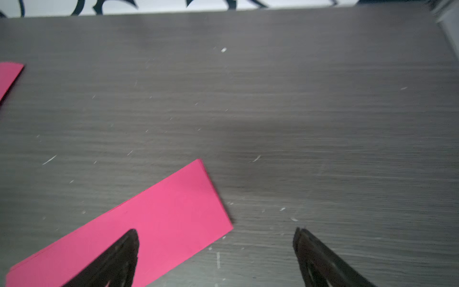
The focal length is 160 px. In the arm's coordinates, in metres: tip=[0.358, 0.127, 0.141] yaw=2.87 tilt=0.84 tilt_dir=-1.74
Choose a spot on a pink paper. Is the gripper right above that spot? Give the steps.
Pink paper: at (177, 216)
Where the gripper would land: (234, 222)
Offset right in the picture ≈ -0.079 m
Offset up in the picture ≈ 0.006 m
Picture right, in the arm's axes = (cos(yaw), sin(yaw)) = (cos(2.87), sin(2.87)) = (-0.963, 0.268)
Picture up, in the arm's axes = (-sin(yaw), cos(yaw)) = (-0.268, -0.963)
Move = offset right * picture right + offset up * picture up = -0.079 * (-0.963, 0.268) + 0.006 * (-0.268, -0.963) = (0.074, -0.027) m
Goal = tip + move = (0.358, 0.127) + (0.074, -0.027) = (0.432, 0.100) m
Distance to move = sqrt(0.074^2 + (-0.027)^2) = 0.079 m
Lined up (within 0.02 m)? 0.079 >= 0.02, so no
